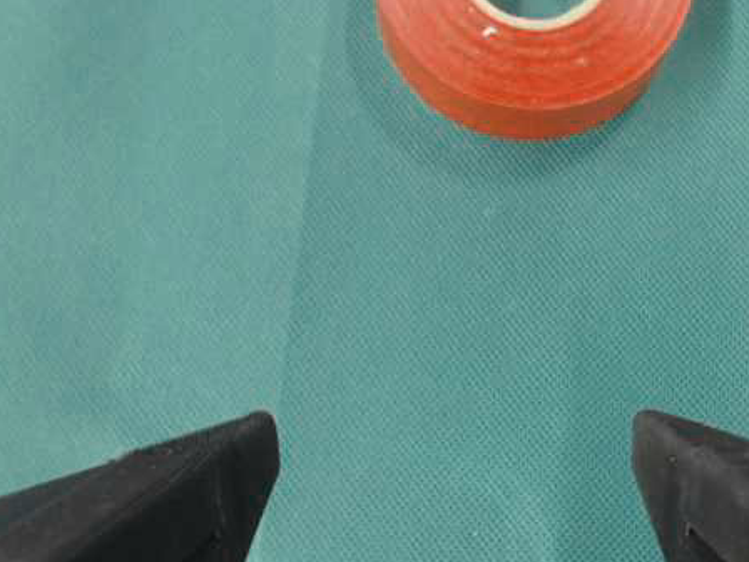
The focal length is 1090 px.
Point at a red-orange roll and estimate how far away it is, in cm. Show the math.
Position in the image: (532, 45)
Opposite edges: (393, 63), (657, 63)
Size in the image = 657 - 393 = 264 px
Actual size ≈ 6.1 cm
Distance from the camera = focal length · actual size / size in the image = 1090 · 6.1 / 264 = 25.2 cm
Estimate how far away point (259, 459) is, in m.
0.149
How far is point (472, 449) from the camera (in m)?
0.249
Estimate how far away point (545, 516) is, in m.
0.247
